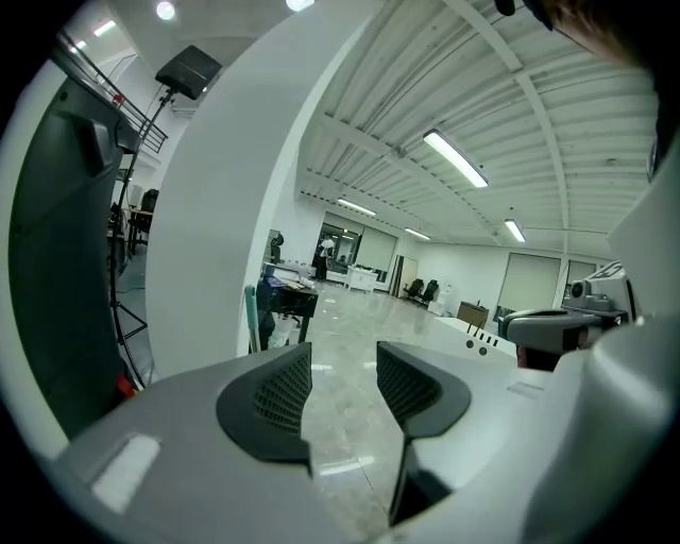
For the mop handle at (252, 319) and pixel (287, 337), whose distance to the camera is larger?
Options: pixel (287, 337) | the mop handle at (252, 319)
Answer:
pixel (287, 337)
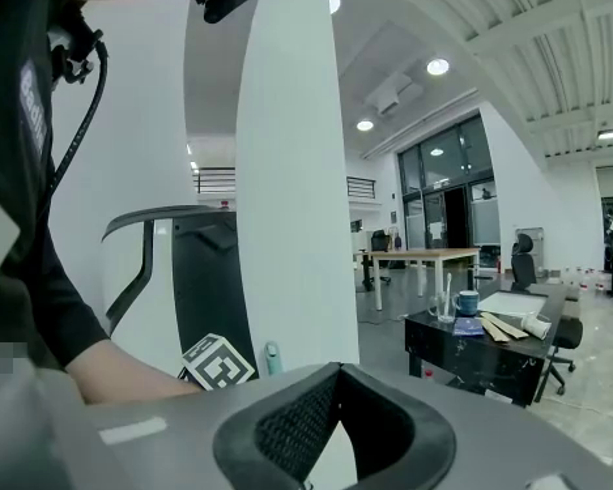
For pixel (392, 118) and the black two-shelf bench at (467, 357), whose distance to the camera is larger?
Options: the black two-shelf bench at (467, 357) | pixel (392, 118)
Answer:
pixel (392, 118)
